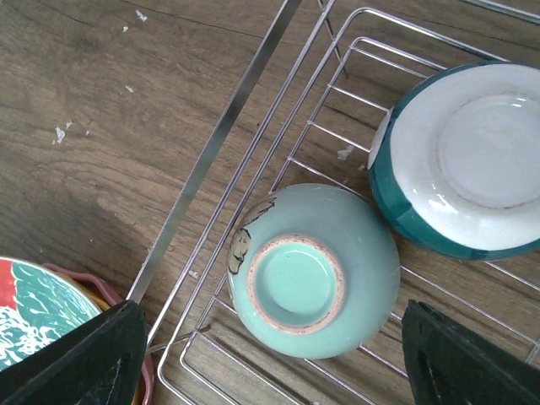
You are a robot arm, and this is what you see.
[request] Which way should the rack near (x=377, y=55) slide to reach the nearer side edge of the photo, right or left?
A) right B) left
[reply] A
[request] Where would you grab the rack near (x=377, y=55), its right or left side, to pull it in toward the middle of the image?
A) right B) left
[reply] B
